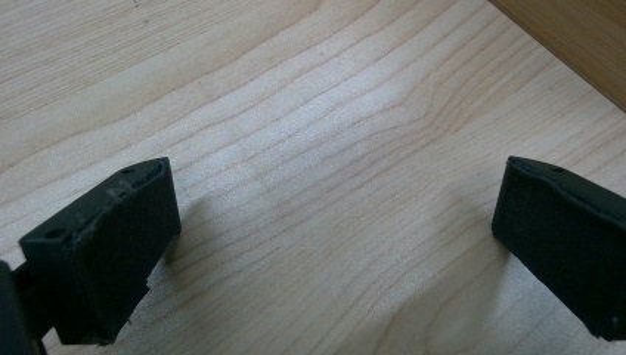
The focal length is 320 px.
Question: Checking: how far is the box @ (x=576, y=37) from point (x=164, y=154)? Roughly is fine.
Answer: 0.15m

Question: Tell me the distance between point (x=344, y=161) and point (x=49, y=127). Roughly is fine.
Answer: 0.10m

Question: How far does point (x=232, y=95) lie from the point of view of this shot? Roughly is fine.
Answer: 0.11m

